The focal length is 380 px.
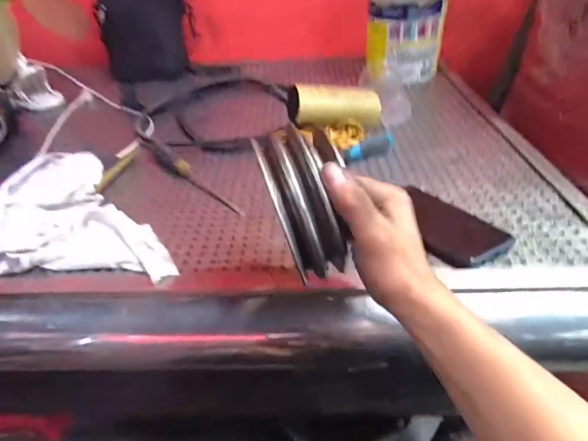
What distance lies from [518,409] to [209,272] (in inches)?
11.93

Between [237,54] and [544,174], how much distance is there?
0.76 meters

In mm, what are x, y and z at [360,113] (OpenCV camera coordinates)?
(108, -173, 617)

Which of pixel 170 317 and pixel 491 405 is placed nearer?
pixel 491 405

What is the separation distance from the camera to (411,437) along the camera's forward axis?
721mm

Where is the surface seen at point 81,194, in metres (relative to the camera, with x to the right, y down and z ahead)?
(-0.287, -0.035, 0.499)

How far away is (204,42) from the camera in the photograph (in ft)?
3.19

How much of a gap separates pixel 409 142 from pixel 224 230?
38.6 centimetres

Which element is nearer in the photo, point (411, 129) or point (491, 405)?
point (491, 405)

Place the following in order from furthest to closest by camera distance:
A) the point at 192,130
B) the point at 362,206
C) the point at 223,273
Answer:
the point at 192,130
the point at 223,273
the point at 362,206

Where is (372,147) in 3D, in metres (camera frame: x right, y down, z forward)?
(0.127, -0.117, 0.613)

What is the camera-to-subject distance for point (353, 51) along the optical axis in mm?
919

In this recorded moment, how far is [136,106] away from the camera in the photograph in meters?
0.82

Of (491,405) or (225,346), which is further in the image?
(225,346)

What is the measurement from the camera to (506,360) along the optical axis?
0.26m

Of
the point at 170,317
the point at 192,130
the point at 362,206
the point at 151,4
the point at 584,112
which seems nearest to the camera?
the point at 362,206

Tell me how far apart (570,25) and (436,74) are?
0.30 m

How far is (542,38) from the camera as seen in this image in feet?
2.21

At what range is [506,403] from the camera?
10.31 inches

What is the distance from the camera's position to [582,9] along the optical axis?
57.2 cm

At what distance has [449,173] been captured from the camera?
578 mm

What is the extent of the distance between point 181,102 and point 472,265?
27.38 inches

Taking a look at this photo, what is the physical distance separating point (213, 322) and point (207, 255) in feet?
0.29
